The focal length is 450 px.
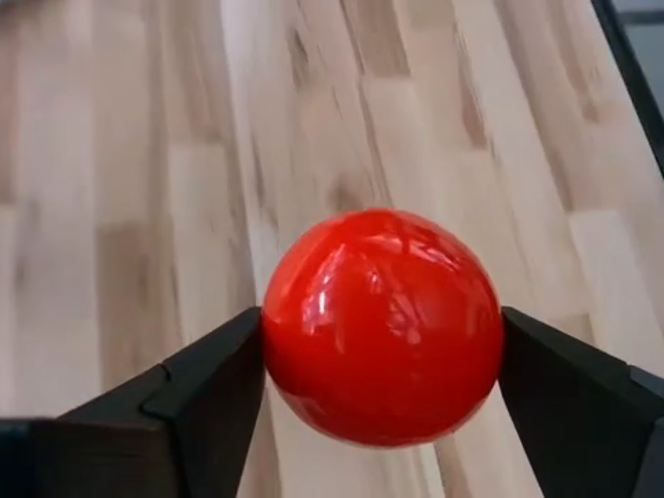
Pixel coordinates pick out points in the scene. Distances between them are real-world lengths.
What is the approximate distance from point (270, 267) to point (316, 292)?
7.58 inches

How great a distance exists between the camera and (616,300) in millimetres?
307

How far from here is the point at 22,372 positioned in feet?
0.81

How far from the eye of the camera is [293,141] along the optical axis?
1.020 ft

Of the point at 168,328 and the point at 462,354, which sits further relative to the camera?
the point at 168,328

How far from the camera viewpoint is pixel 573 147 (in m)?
0.33

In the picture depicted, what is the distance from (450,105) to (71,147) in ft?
0.86

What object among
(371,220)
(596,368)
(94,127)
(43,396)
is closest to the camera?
(596,368)

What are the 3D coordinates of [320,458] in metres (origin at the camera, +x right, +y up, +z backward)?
(-0.007, -0.122, -0.260)

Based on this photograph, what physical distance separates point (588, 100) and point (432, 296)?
341 millimetres

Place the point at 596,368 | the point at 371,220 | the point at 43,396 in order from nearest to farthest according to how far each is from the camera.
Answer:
1. the point at 596,368
2. the point at 371,220
3. the point at 43,396

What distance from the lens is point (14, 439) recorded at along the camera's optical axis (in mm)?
35

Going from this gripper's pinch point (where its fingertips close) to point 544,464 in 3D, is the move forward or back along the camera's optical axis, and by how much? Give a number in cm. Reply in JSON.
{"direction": "back", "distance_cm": 2.7}

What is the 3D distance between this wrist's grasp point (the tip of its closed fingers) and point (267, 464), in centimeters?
18.6

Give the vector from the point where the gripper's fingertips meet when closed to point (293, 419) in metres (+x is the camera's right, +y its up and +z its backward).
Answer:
(-0.036, -0.081, -0.155)

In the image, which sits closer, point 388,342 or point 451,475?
point 388,342

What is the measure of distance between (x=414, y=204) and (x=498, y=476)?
7.15 inches

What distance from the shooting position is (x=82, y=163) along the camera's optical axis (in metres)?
0.29

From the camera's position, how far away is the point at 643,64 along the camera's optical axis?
37.6 centimetres

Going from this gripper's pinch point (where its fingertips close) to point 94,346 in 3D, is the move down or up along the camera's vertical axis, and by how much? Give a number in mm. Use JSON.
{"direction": "down", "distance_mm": 36}

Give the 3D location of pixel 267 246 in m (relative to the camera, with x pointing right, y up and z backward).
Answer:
(-0.041, 0.001, -0.291)

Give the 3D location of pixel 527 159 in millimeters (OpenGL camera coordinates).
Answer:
(145, 66, -327)

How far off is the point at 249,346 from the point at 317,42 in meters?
0.30

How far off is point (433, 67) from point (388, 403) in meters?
0.31

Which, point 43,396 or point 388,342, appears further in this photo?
point 43,396

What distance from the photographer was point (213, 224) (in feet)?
0.95

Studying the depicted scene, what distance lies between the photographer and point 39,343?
9.98 inches
